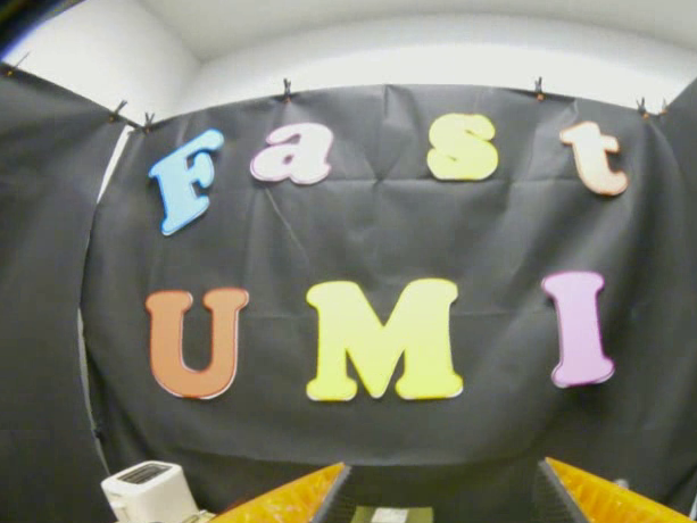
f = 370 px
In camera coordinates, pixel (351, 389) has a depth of 77.1cm.
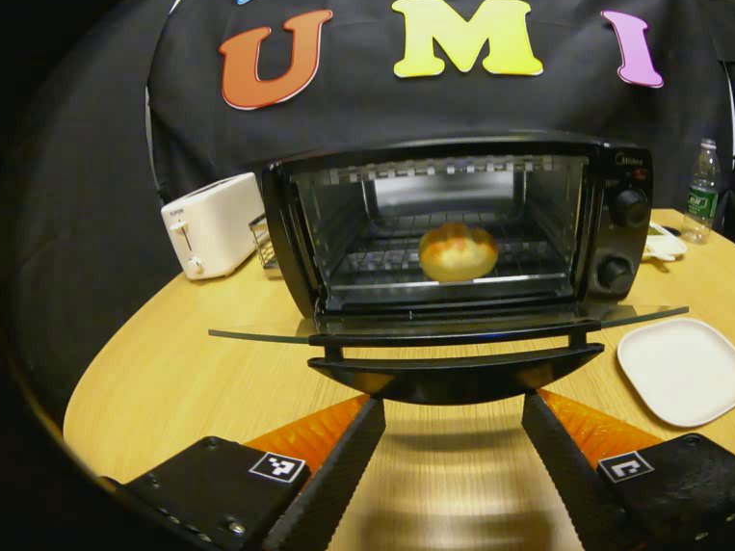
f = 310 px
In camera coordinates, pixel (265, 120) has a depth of 60.0cm.
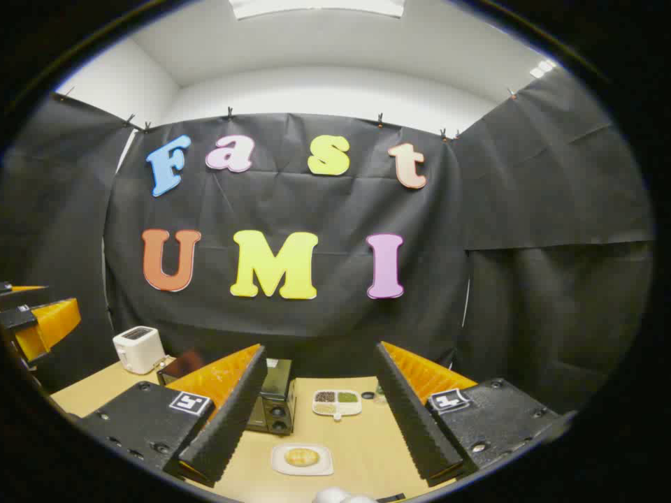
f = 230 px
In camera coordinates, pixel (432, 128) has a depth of 107.4cm.
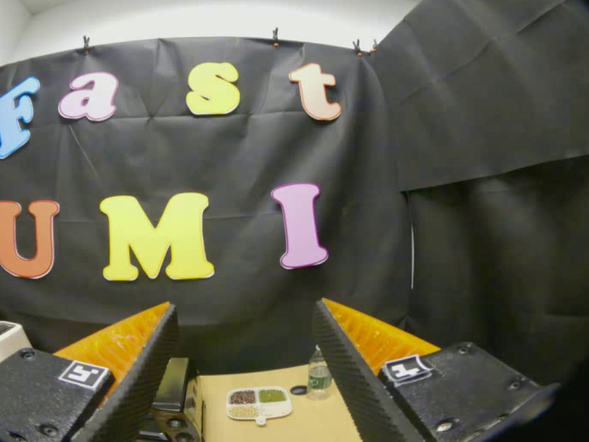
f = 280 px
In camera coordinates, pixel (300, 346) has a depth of 90.5cm.
